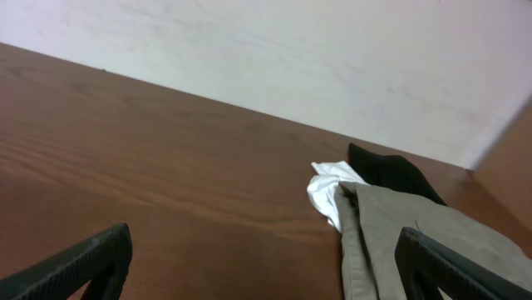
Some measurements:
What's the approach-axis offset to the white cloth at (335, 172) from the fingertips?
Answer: 337 mm.
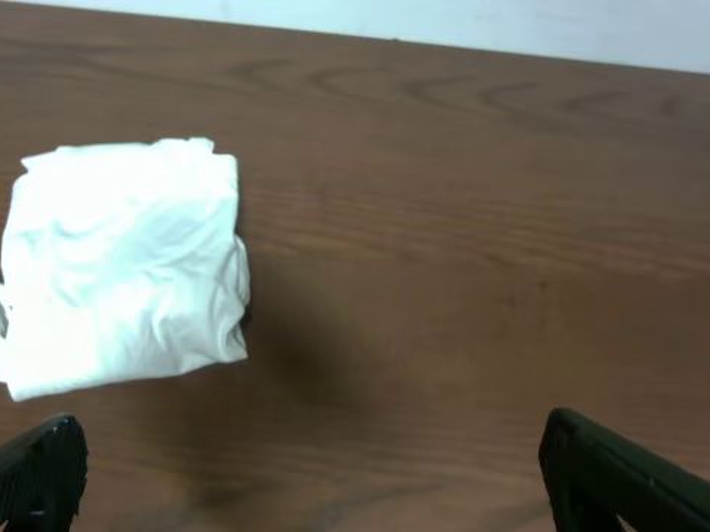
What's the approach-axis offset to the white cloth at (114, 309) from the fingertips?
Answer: 188 mm.
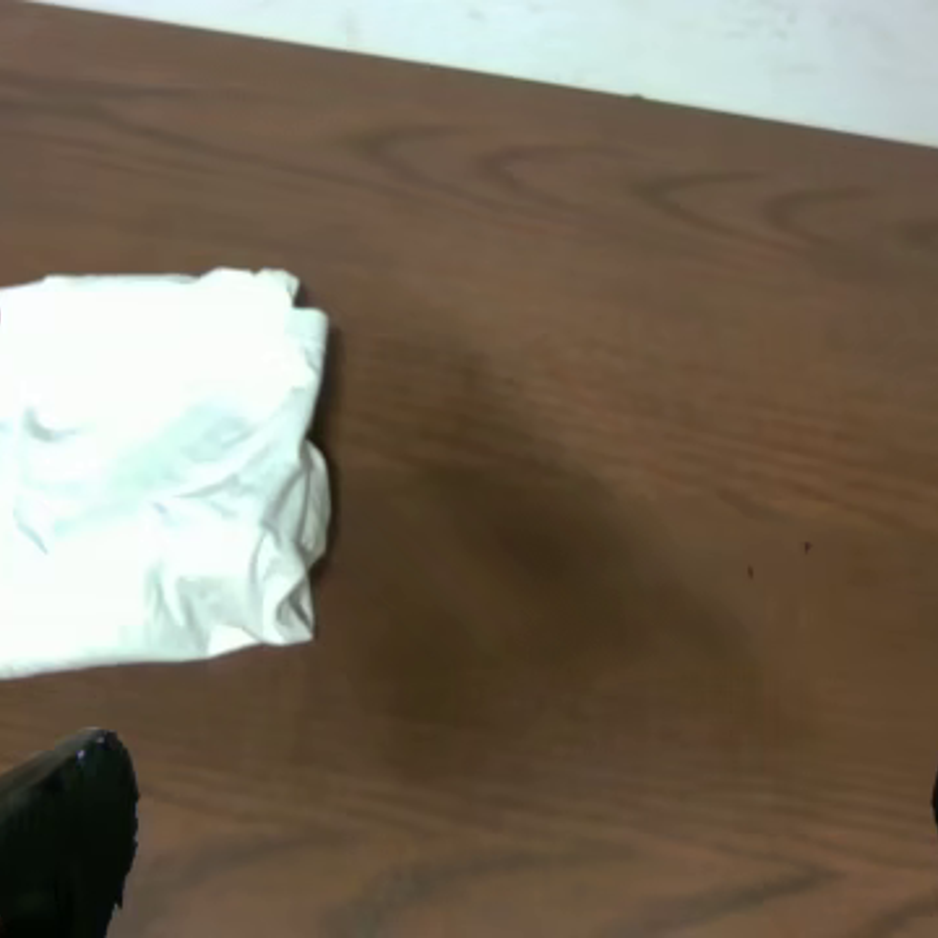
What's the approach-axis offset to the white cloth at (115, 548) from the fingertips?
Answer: 229 mm.
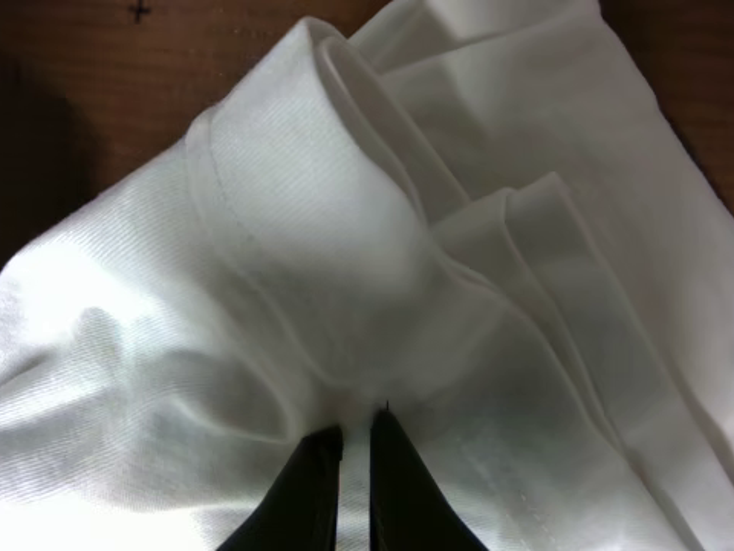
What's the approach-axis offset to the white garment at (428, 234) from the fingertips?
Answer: 24 mm.
